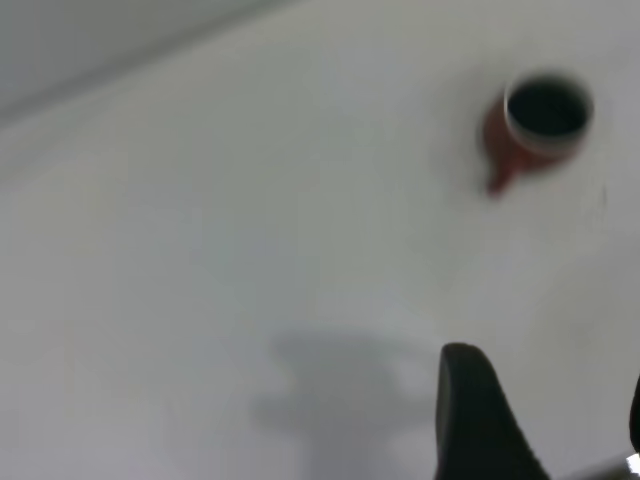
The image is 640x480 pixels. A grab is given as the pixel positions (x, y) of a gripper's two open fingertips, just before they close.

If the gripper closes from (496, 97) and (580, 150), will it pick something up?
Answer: Yes

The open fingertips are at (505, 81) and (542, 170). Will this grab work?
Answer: Yes

